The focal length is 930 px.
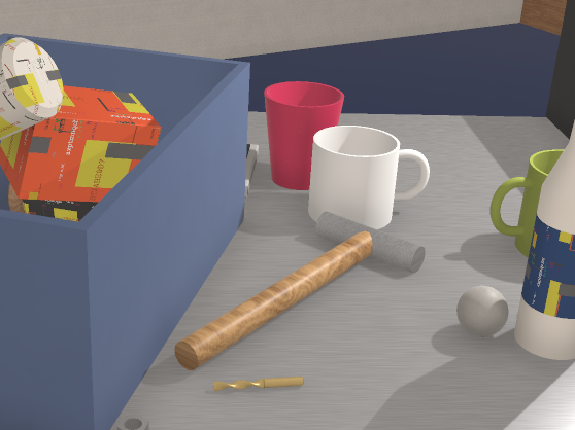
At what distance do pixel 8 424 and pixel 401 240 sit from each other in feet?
1.341

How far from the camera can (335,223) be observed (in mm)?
921

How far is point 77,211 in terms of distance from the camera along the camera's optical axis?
878 millimetres

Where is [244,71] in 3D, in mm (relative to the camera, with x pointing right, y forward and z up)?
(-41, 880, 136)

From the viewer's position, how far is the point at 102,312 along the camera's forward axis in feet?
1.992

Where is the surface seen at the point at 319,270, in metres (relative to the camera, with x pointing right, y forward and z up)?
(0.029, 0.835, -0.049)

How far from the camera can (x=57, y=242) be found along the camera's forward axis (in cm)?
56.9

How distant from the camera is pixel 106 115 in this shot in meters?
0.808

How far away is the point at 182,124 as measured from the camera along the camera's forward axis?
2.401ft

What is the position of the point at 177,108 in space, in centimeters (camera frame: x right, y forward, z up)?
(-10.9, 92.3, 10.6)

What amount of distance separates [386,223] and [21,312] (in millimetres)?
472

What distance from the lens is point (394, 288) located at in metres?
0.859

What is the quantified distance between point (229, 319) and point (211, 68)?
272 mm

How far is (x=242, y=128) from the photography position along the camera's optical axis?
0.905m

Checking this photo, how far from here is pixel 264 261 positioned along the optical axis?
89.1 centimetres
